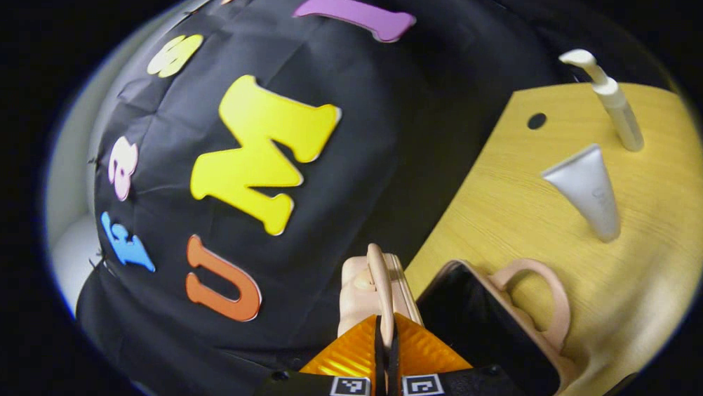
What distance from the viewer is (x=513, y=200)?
32.0 centimetres

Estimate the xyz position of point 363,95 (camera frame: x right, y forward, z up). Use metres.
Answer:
(0.015, 0.420, 0.244)

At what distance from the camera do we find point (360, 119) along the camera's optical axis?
1.420ft

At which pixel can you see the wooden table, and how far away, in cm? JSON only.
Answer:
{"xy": [523, 195], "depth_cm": 30.2}

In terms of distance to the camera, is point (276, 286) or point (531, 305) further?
point (276, 286)

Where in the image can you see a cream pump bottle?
[614, 103]

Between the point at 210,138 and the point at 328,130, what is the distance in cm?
29.6

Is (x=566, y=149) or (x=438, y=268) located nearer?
(x=566, y=149)

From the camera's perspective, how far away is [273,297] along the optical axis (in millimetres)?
529

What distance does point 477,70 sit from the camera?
0.399 m

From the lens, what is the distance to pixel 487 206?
14.89 inches

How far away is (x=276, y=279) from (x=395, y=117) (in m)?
0.515

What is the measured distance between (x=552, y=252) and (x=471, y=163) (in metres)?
0.327

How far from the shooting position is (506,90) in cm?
41.1

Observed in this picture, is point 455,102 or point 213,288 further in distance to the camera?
point 213,288

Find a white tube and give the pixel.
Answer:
[586, 189]

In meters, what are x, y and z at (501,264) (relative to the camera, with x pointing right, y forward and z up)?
(0.234, 0.276, -0.116)

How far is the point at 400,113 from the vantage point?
431 mm

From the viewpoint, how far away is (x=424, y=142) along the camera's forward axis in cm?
45.2

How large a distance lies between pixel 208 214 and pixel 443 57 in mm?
707
